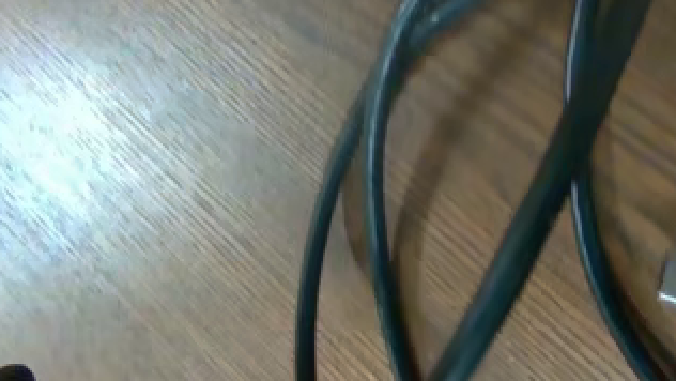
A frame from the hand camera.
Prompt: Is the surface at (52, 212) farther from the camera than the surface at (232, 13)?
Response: Yes

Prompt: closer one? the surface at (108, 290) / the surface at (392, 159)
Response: Going with the surface at (392, 159).

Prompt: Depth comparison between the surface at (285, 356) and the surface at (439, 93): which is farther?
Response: The surface at (285, 356), it's more distant.

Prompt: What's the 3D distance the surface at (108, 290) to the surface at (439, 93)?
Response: About 135 mm, straight-line.

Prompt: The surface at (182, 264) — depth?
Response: I'd estimate 225 mm.

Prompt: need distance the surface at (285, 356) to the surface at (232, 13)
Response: It's about 103 mm.

